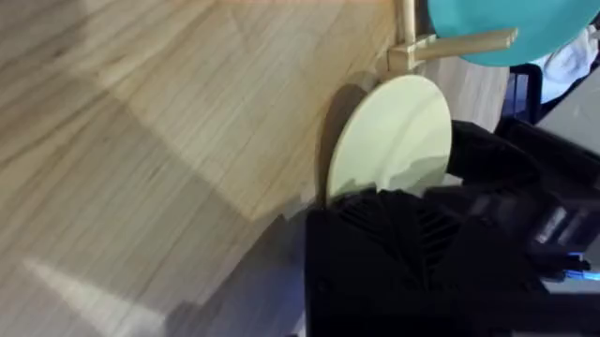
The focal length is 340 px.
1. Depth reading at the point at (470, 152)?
255 millimetres.
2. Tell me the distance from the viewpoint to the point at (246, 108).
133 millimetres.
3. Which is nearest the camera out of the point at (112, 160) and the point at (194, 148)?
The point at (112, 160).
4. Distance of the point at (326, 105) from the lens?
178 millimetres.
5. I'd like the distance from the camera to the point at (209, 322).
128 millimetres.
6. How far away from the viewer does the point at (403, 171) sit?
213 millimetres.
